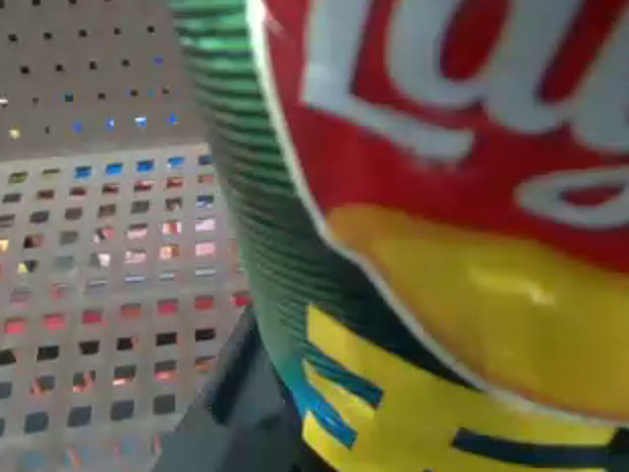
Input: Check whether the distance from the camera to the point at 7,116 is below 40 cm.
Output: yep
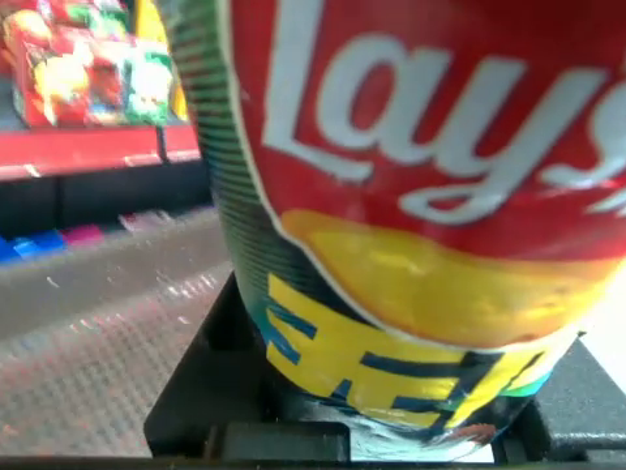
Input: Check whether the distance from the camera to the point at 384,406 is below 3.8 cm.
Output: nope
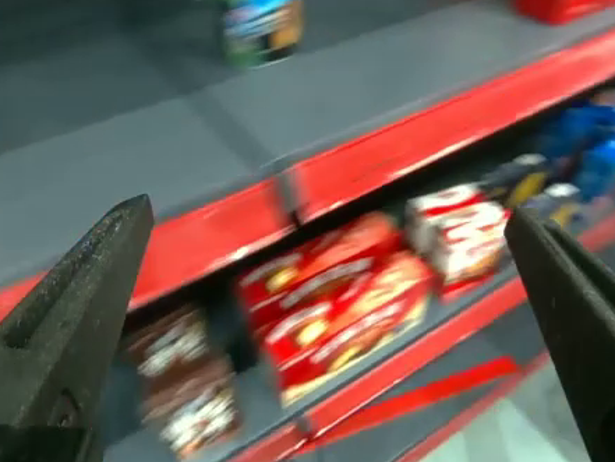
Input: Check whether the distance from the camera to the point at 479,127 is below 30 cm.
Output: nope
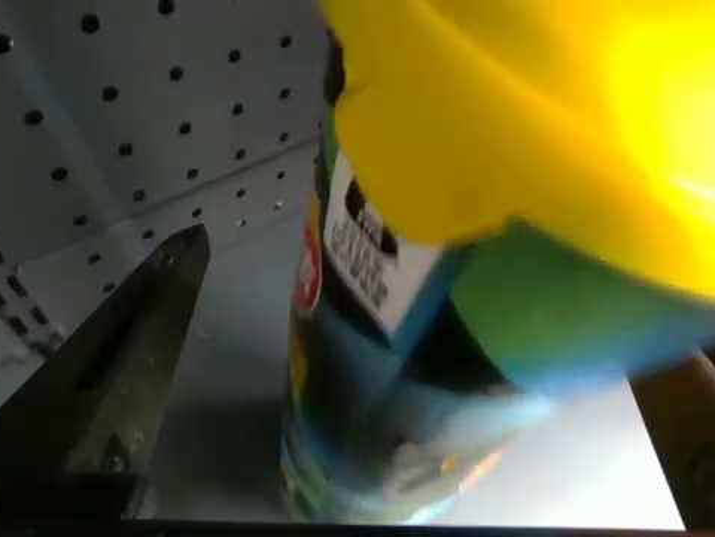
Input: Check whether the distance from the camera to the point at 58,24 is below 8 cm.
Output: nope
